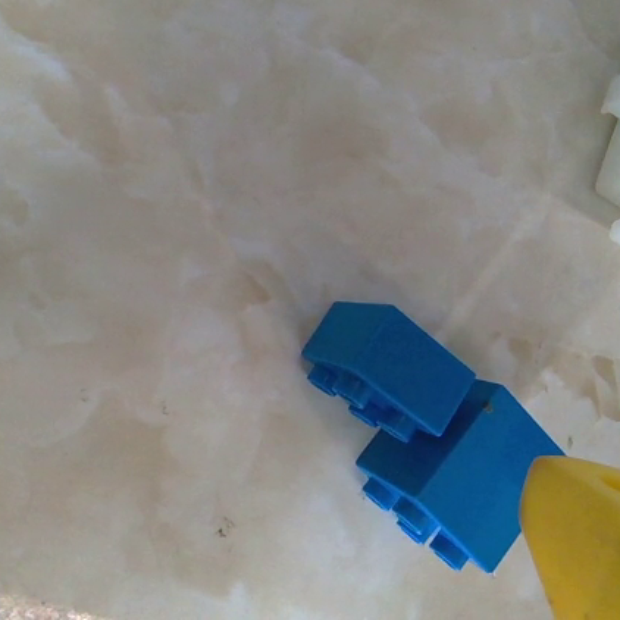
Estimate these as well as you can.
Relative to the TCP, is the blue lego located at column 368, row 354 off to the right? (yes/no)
yes
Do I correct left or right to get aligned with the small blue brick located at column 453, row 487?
right
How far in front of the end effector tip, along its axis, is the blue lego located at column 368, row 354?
4.8 cm
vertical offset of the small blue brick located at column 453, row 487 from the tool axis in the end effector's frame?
down 4.1 cm
